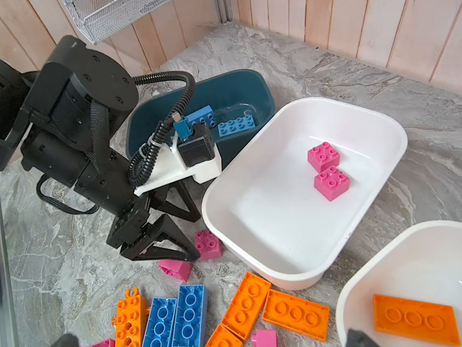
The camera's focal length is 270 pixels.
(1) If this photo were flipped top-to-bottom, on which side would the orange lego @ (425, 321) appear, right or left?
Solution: right
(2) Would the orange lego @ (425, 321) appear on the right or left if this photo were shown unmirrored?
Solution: right
